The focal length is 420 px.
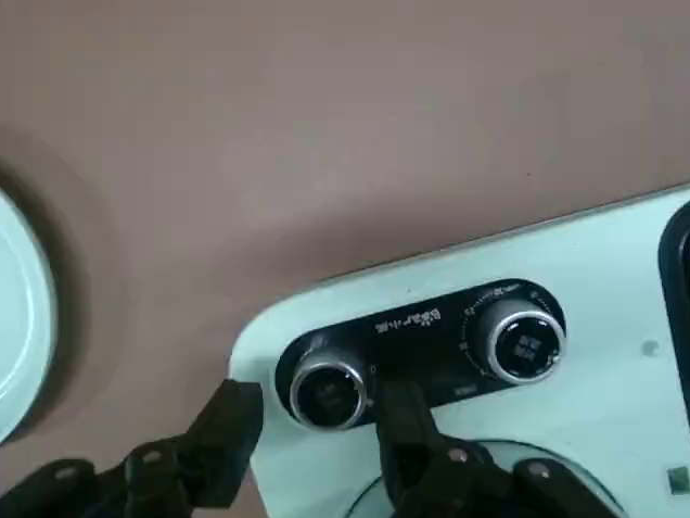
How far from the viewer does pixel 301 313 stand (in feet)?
0.628

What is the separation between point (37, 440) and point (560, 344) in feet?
0.993

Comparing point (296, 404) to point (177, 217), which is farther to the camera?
point (177, 217)

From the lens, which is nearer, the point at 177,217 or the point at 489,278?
the point at 489,278

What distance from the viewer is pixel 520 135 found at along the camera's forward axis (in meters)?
0.233

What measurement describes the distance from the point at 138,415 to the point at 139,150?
0.159 metres

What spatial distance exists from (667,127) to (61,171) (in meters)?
0.343

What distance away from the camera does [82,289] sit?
0.248 metres

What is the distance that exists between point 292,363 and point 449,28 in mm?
194

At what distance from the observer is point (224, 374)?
9.90 inches

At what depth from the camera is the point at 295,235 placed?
242 millimetres

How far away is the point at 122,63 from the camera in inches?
9.19

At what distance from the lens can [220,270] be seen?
24.5 centimetres

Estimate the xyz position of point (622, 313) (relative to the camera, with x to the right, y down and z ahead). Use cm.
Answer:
(12.5, 2.5, 18.7)

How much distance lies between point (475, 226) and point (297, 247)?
102 mm

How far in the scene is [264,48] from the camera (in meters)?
0.231

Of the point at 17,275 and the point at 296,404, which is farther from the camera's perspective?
the point at 17,275

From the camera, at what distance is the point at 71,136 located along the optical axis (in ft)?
0.782

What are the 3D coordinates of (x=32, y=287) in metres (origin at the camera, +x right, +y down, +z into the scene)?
(-0.177, 0.016, 0.237)

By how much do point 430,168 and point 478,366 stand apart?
0.111 m

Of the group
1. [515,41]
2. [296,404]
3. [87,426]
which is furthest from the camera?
[87,426]

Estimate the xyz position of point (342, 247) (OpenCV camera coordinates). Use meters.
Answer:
(-0.002, -0.007, 0.242)

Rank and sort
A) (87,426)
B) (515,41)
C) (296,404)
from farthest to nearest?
(87,426), (515,41), (296,404)
